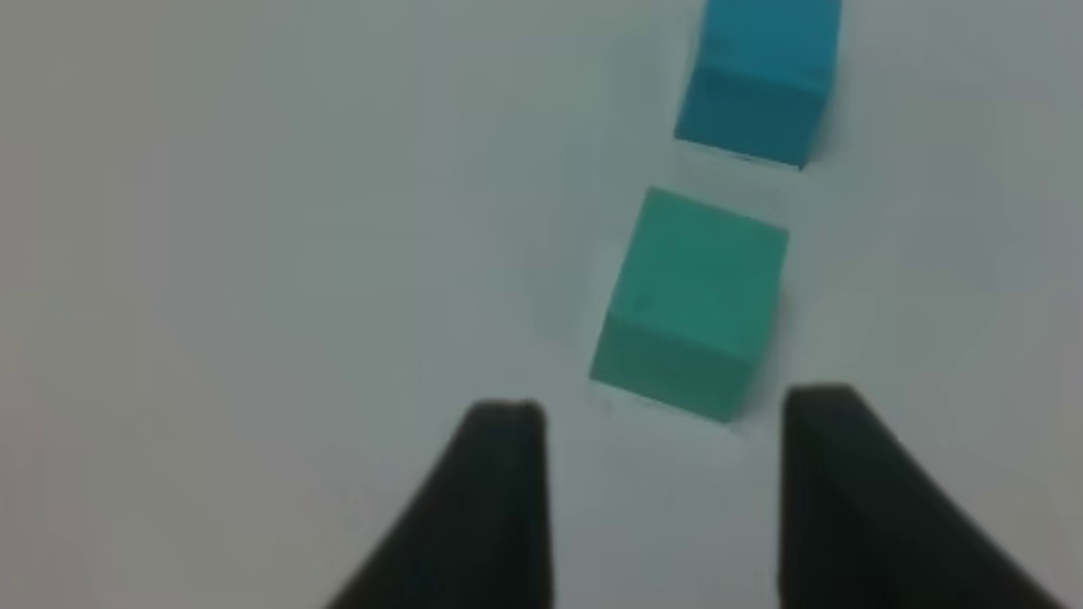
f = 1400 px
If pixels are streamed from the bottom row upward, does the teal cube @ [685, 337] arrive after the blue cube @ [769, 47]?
no

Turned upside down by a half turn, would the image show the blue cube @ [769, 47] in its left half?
yes

